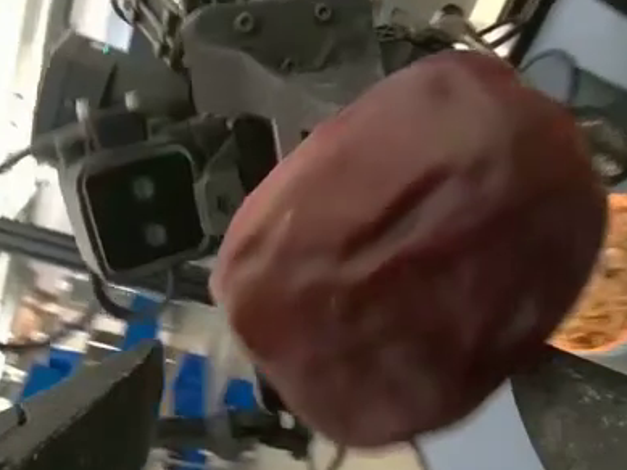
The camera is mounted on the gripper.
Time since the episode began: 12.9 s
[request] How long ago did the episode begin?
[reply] The episode began 12.9 s ago.
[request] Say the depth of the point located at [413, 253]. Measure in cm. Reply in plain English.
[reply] About 8.7 centimetres from the camera.
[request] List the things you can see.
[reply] Reddish lump, robotic hardware, cables, blue objects, orange-coloured item at the right
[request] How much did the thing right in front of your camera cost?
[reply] I can't tell its price from the picture.
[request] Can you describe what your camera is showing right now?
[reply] A blurry reddish-brown lump fills the middle of the view, with dark robotic hardware and cables behind it and a cluttered background.
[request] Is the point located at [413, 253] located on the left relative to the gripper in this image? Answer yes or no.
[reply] no
